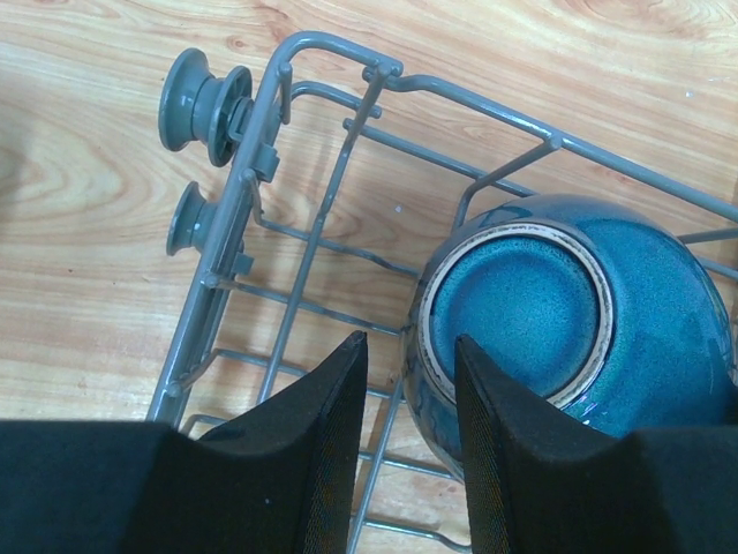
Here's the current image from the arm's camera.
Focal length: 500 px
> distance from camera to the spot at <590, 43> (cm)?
approx. 25.6 cm
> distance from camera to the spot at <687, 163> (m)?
approx. 0.264 m
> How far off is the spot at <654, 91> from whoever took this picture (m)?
approx. 0.261 m
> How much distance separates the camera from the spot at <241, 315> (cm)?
approx. 22.3 cm
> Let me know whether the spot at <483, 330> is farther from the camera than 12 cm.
yes
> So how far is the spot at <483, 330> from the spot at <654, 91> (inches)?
approx. 8.0 in
